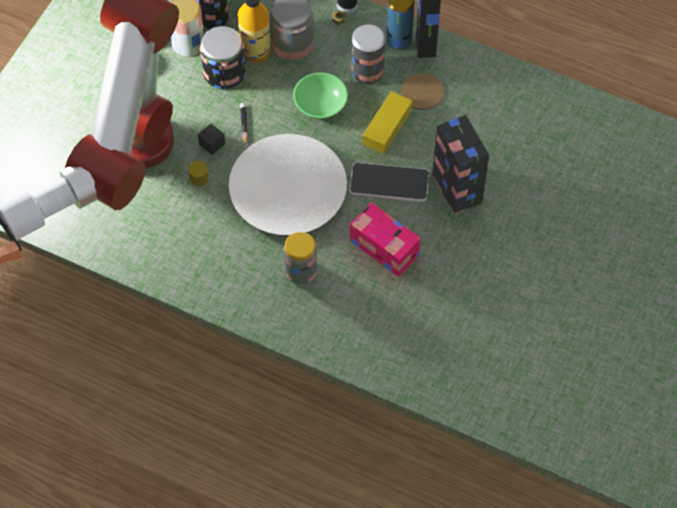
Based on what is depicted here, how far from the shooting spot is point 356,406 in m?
3.75

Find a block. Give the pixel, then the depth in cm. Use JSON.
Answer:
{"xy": [211, 139], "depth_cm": 332.6}

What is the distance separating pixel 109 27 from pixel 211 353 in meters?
0.98

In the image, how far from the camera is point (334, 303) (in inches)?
125.67

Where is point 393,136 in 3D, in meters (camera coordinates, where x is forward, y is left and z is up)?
(3.364, -0.111, 0.234)

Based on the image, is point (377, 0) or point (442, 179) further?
point (377, 0)

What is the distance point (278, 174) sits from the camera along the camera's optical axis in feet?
10.91

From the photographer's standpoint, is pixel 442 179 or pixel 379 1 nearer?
pixel 442 179

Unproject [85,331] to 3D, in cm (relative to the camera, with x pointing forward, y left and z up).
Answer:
(383.4, 57.4, -17.6)

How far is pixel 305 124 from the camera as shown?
3389mm

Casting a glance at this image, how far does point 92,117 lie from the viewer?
3396 millimetres

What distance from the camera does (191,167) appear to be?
3.30 meters

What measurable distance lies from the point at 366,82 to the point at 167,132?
0.42 meters

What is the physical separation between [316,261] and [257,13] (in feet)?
1.74

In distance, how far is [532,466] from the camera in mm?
3042

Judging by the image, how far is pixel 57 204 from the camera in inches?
115.72

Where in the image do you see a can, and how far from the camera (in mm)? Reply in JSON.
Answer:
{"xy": [188, 28], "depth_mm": 3382}

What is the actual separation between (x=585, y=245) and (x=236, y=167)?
2.284 feet

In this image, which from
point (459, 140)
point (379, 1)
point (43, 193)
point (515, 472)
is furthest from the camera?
point (379, 1)
